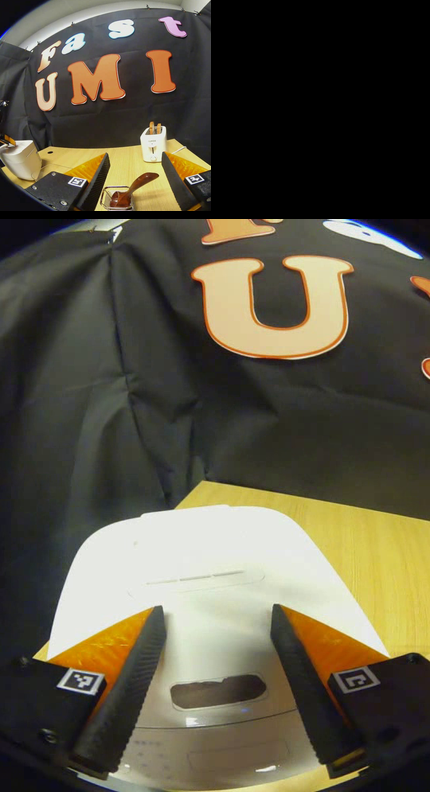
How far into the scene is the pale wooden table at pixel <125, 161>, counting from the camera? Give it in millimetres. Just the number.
468
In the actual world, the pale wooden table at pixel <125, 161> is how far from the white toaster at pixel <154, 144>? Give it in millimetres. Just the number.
197
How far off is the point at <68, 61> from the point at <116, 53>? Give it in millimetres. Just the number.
358
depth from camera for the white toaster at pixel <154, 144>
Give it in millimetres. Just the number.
382
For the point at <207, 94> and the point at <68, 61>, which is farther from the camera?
point at <68, 61>
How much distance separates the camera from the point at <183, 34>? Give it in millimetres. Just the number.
445
